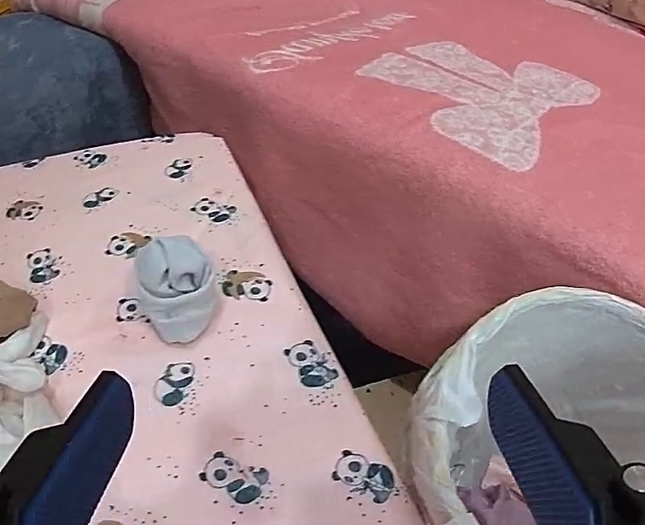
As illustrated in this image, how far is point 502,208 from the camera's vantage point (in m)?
0.40

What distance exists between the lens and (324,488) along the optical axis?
26.0 centimetres

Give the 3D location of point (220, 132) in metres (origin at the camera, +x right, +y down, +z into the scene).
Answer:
(-0.119, -0.151, 0.593)

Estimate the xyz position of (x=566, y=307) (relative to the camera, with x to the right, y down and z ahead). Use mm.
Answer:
(179, 35, 356)

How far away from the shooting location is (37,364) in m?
0.29

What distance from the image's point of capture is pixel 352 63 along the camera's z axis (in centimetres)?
52.7

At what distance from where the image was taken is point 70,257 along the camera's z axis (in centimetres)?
36.2

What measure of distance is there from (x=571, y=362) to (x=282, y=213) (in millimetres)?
342

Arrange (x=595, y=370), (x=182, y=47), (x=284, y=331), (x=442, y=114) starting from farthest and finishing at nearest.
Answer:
(x=182, y=47) → (x=442, y=114) → (x=595, y=370) → (x=284, y=331)

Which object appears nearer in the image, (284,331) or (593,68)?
(284,331)

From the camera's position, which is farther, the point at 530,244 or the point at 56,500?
the point at 530,244

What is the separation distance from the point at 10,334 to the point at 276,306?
177mm

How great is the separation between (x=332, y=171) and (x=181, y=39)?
0.27 m

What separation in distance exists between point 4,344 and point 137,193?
18.2 centimetres

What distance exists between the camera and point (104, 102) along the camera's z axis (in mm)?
705

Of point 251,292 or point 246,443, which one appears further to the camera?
point 251,292

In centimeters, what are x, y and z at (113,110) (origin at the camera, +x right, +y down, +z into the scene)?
(-31.4, -22.5, 72.2)

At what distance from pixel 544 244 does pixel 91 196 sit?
1.219 feet

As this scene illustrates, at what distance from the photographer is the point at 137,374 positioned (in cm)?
30.1

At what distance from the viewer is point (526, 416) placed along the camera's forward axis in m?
0.10

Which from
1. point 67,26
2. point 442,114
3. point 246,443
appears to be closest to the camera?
point 246,443

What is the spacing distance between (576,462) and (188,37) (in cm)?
62.4

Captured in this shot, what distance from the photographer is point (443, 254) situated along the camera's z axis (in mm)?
446
